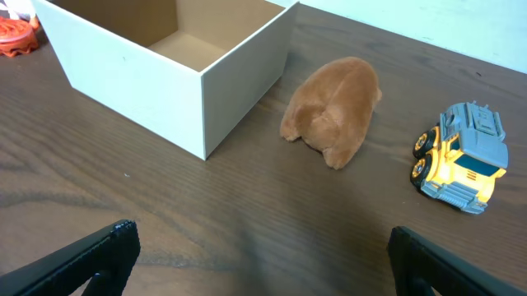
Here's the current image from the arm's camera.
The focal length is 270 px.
Query: Is the plush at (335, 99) less broad than 110 millimeters? Write 1 for yes and 0 for no.
Result: 1
Query: Would a person carrying the toy truck over to the plush have to move it toward the right or the left side of the photo?
Result: left
Query: Assuming the toy truck stays put, should the plush be carried down or up in the picture to reach it?
Result: down
